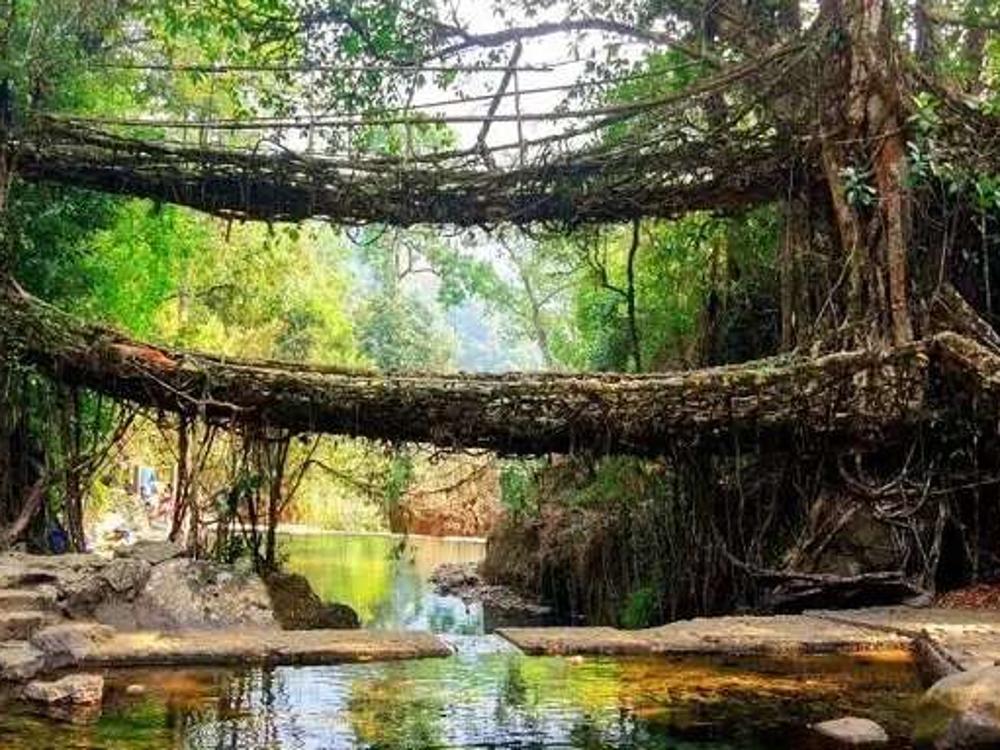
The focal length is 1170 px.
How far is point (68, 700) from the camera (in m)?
5.727
